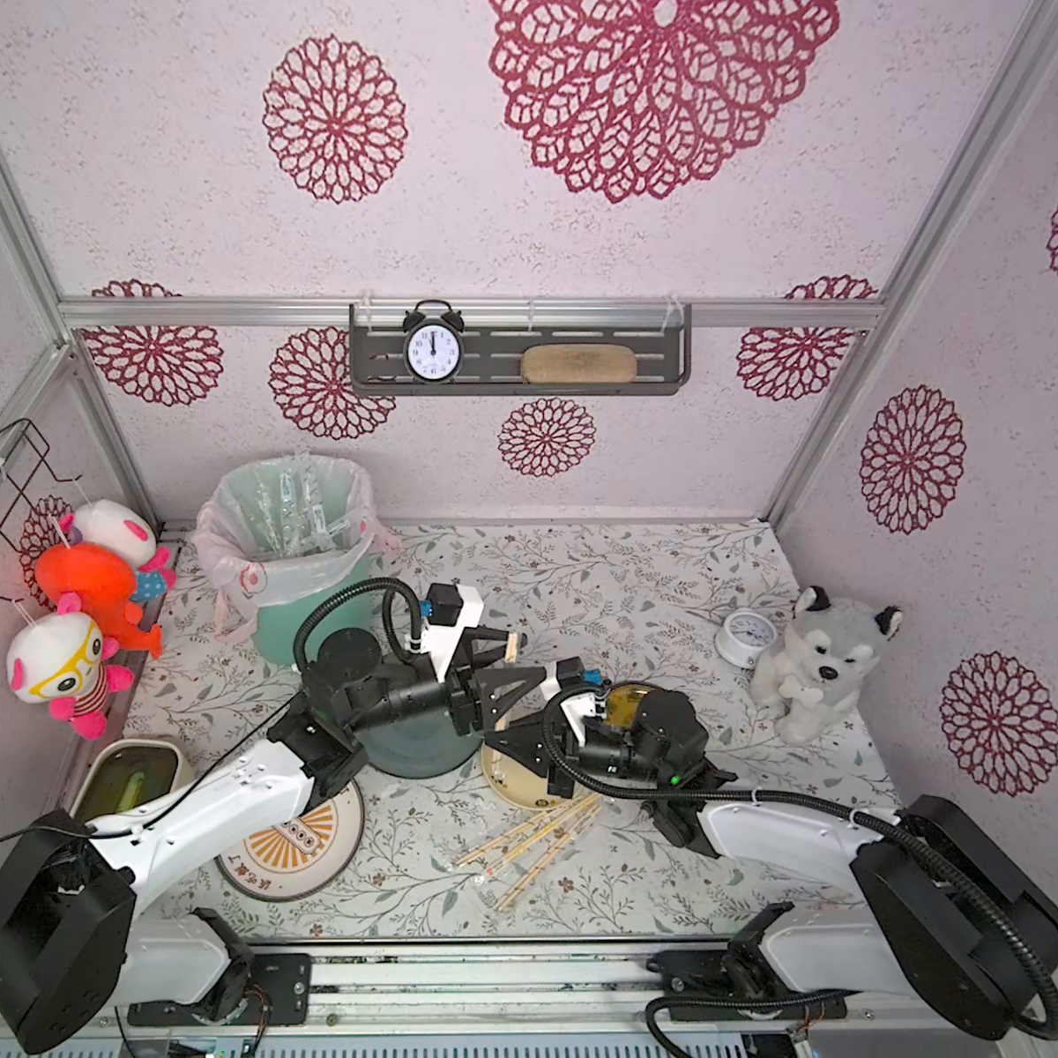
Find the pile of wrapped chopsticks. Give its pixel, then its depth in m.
(502, 863), 0.845 m
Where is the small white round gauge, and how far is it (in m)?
(744, 635), 1.031 m
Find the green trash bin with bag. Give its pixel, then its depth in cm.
(276, 525), 94.4 cm
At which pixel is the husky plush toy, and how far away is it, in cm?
(814, 675), 85.6 cm
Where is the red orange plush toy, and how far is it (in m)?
(119, 614), 0.982 m
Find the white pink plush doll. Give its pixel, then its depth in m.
(153, 566), 1.030 m
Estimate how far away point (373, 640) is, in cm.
58.6
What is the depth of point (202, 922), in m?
0.661
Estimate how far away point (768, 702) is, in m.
0.983
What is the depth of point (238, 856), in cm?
84.6
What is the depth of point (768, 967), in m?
0.645
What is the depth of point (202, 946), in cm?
61.7
